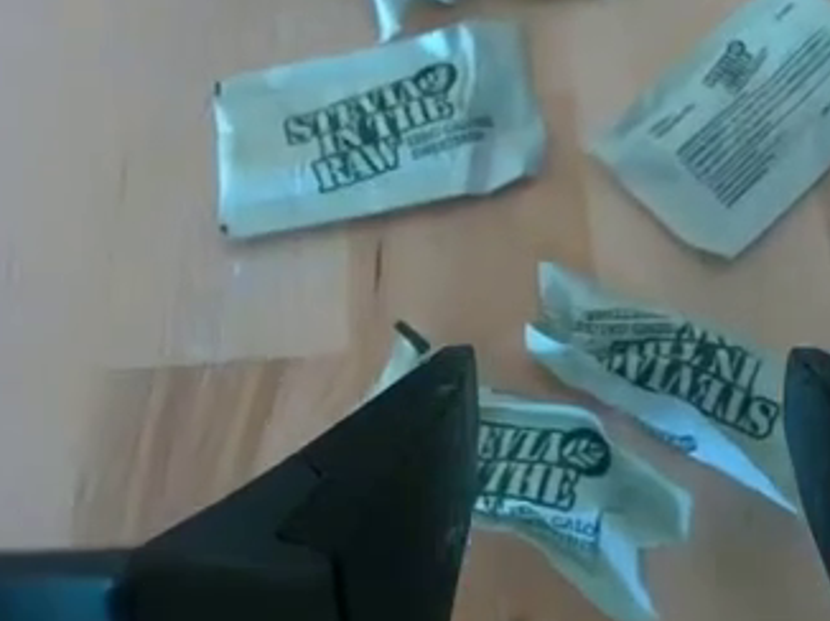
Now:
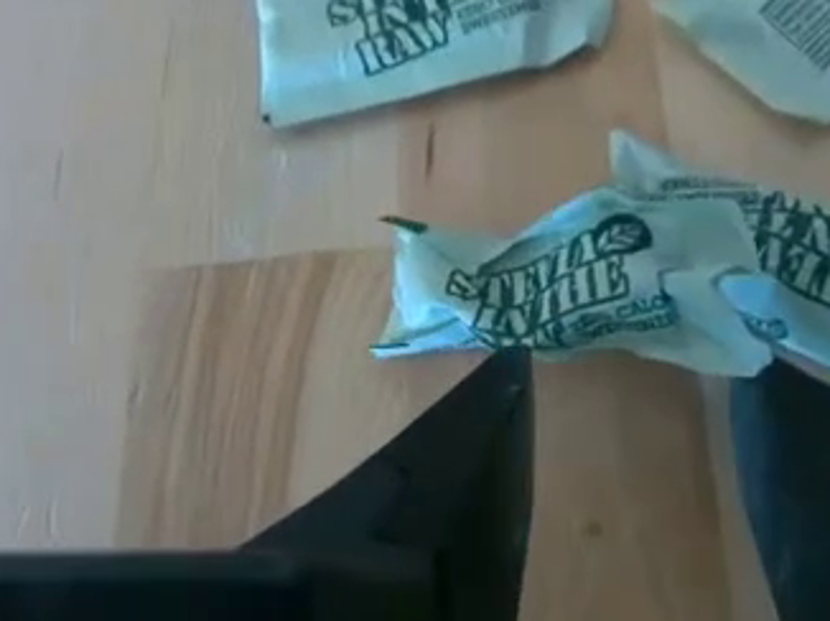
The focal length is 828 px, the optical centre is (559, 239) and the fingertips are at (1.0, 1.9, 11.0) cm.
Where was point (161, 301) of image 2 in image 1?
[115, 399]
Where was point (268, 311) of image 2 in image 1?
[219, 413]
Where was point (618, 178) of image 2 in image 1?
[547, 305]
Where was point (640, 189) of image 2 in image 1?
[568, 317]
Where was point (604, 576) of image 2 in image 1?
out of view
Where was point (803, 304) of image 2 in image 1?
[710, 423]
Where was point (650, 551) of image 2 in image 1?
out of view
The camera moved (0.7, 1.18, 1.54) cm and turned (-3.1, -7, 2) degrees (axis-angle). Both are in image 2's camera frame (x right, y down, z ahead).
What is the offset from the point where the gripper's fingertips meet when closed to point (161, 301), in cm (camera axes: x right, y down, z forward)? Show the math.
In image 1: (115, 399)
Lens distortion: small
Without the rotation = (115, 399) rotated by (3.1, 7, -2) degrees = (246, 358)
Disparity in x = 246 - 161 = 85 px
Pixels from centre = 246 - 559 = -313 px
Depth = (focal length * move right - pixels from centre * move ahead) / disparity = (828 * 0.7 - (-313) * 1.54) / 85 = (579.6 - (-482.02)) / 85 = 1061.62 / 85 = 12.5 cm
Right of the camera = (x - centre x) * depth / focal length = (161 - 559) * 12.5 / 828 = -6.0 cm
Down from the camera = (y - centre y) * depth / focal length = (301 - 239) * 12.5 / 828 = 0.9 cm
Offset = (right, down, depth) - fingertips = (-6.0, 0.9, 12.5) - (1.0, 1.9, 11.0) = (-7.0, -1.0, 1.5) cm
Would closing now pinch that exact spot? no
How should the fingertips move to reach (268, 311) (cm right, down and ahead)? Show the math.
In image 1: (219, 413)
Lens distortion: small
Without the rotation = (219, 413) rotated by (3.1, 7, -2) degrees = (340, 370)
Disparity in x = 340 - 268 = 72 px
Pixels from centre = 340 - 559 = -219 px
Depth = (focal length * move right - pixels from centre * move ahead) / disparity = (828 * 0.7 - (-219) * 1.54) / 72 = (579.6 - (-337.26)) / 72 = 916.86 / 72 = 12.7 cm
Right of the camera = (x - centre x) * depth / focal length = (268 - 559) * 12.7 / 828 = -4.5 cm
Down from the camera = (y - centre y) * depth / focal length = (311 - 239) * 12.7 / 828 = 1.1 cm
Offset = (right, down, depth) - fingertips = (-4.5, 1.1, 12.7) - (1.0, 1.9, 11.0) = (-5.5, -0.8, 1.7) cm
Would closing now pinch that exact spot? no
